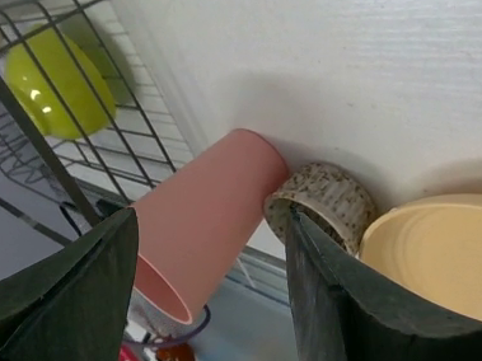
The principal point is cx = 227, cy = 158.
1. how far is the pink cup from the camera along each axis (x right, y down, z forward)? give three numbers in mm.
-17, 37, 325
